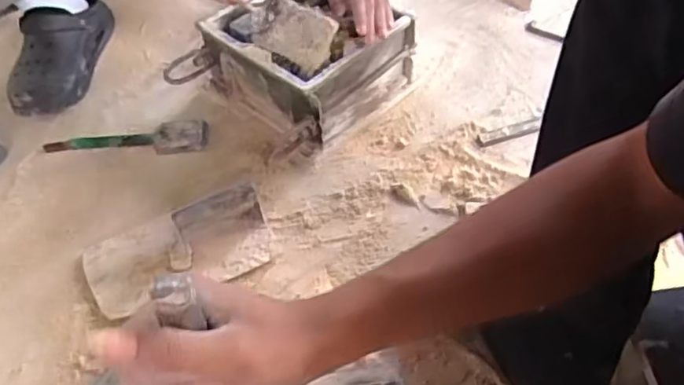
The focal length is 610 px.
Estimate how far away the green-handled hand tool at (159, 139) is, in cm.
91.9
